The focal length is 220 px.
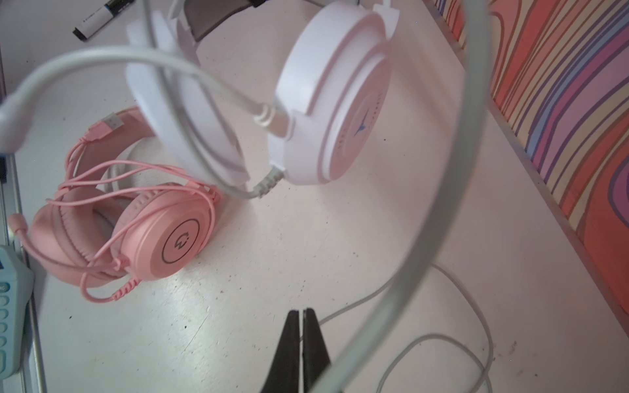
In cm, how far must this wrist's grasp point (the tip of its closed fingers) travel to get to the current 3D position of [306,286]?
20.9

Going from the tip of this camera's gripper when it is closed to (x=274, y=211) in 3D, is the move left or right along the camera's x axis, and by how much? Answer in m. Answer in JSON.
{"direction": "left", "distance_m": 0.038}

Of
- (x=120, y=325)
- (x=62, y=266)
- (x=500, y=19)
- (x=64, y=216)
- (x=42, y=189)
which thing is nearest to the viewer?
(x=62, y=266)

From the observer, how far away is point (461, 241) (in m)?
0.314

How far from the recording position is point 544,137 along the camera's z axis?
341 millimetres

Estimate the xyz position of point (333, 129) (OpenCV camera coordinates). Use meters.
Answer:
(0.015, -0.030, 0.106)

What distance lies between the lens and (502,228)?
32.0 cm

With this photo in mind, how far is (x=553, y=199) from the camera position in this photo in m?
0.350

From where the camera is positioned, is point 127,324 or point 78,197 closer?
point 78,197

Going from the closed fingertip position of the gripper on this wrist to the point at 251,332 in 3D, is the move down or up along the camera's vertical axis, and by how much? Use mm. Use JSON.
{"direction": "down", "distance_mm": 112}

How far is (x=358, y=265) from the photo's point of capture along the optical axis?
0.990 feet

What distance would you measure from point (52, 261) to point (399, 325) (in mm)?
358

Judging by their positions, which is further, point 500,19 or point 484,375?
point 500,19

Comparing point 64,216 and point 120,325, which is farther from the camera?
point 120,325

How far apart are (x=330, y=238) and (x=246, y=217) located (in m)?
0.120

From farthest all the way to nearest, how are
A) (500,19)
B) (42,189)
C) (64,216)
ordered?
1. (500,19)
2. (42,189)
3. (64,216)

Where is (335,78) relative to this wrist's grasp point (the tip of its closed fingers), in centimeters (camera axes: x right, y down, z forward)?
(1.6, -9.9, 0.3)

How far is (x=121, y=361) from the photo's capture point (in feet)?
0.879

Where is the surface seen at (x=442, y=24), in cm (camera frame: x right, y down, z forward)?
(26.4, -30.2, 41.3)

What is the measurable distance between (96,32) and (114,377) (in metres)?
0.485

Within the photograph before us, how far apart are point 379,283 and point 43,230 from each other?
365mm

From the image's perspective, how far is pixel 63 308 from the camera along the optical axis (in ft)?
0.913

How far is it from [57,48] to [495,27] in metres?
0.706

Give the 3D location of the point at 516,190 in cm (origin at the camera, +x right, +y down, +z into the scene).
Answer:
(32.5, -0.7, 33.3)

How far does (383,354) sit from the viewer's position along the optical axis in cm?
27.9

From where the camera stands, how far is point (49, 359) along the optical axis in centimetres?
26.6

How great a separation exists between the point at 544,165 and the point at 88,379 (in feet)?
2.279
